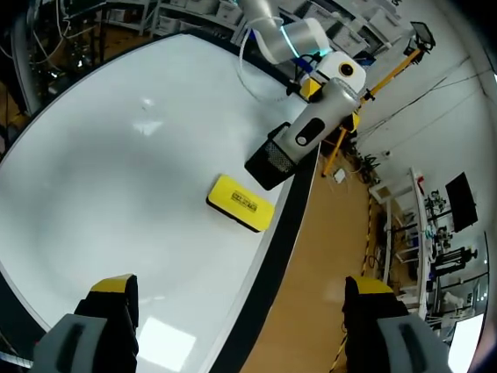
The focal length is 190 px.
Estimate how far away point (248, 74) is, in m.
0.501
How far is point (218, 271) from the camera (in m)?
0.268
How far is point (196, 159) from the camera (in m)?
0.319
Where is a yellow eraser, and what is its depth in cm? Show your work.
Location: (230, 198)
Opposite edges: (213, 187), (269, 222)
Apparent span = sqrt((269 - 213)^2 + (222 - 187)^2) = 66 px
Physical span ≈ 10.8 cm
Distance from the camera = focal length * physical span / apparent span = 190 * 10.8 / 66 = 31.1 cm
